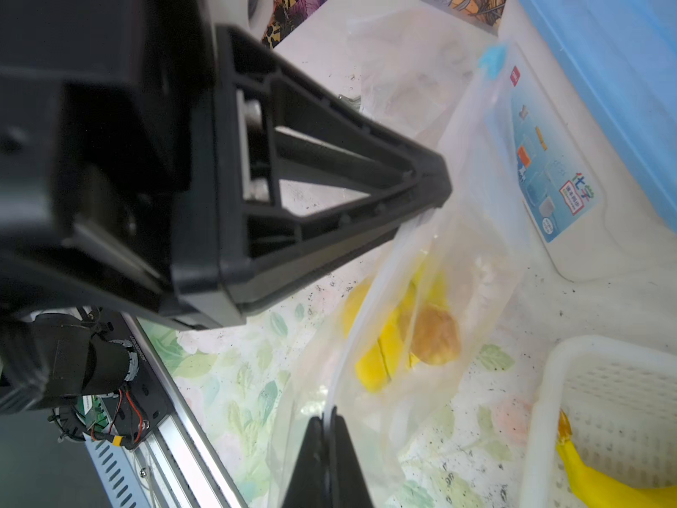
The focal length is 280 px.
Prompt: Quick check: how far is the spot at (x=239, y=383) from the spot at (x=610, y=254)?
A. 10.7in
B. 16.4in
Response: B

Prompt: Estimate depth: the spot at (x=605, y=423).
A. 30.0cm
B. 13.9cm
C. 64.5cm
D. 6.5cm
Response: A

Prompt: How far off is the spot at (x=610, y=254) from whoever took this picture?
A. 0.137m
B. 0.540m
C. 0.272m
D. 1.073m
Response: C

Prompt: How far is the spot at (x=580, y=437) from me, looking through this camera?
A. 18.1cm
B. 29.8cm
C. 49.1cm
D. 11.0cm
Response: B

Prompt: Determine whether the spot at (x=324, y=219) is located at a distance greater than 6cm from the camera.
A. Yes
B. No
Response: A

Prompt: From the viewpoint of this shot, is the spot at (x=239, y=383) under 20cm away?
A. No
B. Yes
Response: A

